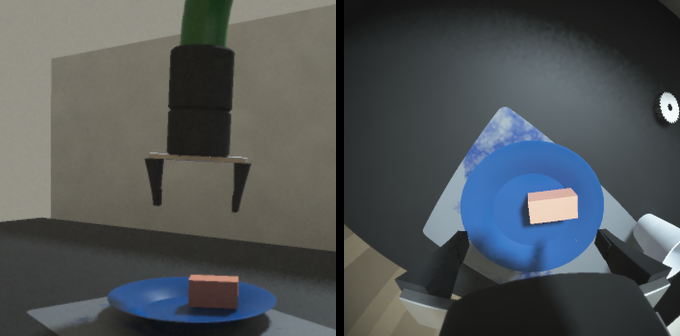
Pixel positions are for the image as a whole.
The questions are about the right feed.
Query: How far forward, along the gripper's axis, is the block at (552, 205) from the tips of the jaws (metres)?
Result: 0.072
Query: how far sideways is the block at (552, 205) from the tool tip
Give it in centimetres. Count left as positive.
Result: -2.5
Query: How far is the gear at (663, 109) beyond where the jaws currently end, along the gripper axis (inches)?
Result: 3.5
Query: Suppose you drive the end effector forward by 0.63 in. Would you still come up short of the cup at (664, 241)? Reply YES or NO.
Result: YES
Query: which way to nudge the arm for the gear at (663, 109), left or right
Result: right
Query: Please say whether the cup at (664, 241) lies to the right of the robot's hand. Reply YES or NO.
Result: YES
